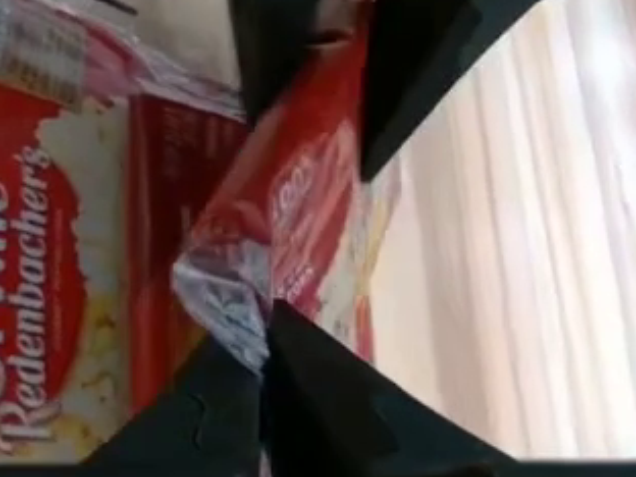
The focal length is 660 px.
### Please report how much more distance separates the camera from the spot at pixel x=102, y=331 than from the spot at pixel x=345, y=62.
Options: 11mm | 21mm
21mm

### Depth estimate for the spot at pixel x=174, y=186, please.
Options: 349mm | 177mm
177mm

### How far off is the spot at pixel x=245, y=255 from whoever took this picture?
Options: 228mm | 343mm | 101mm | 152mm
101mm

